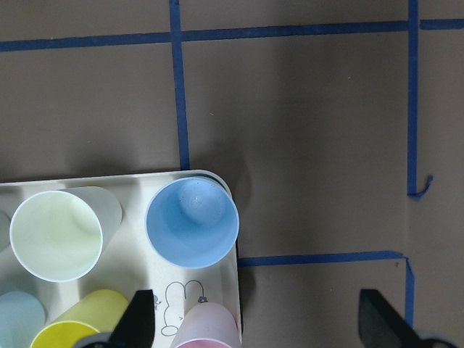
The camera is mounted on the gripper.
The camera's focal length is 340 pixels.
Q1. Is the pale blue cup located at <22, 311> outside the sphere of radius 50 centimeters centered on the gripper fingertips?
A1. No.

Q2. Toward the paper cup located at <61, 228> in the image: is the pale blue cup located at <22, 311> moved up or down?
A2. up

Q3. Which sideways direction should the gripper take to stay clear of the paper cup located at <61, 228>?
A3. right

